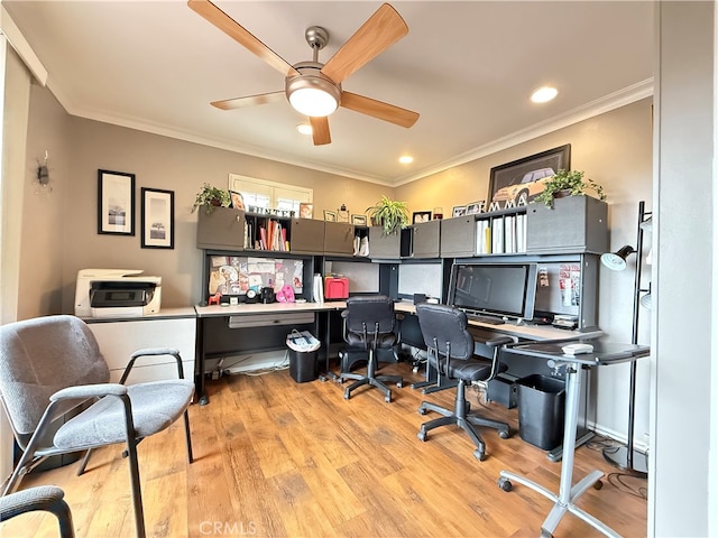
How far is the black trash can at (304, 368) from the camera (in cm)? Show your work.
Opposite edges: (302, 352), (302, 383)
True size ≈ 32.5 cm
Size in pixels = 383 − 352 = 31 px
Focal length ≈ 280 px
Depth = focal length × true size ÷ size in pixels = 280 × 32.5 ÷ 31 = 293.5 cm
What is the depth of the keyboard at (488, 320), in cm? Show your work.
Opposite edges: (468, 317), (505, 322)
True size ≈ 33.4 cm
Size in pixels = √((505 − 468)² + (322 − 317)²) = 37 px
Depth = focal length × true size ÷ size in pixels = 280 × 33.4 ÷ 37 = 252.8 cm
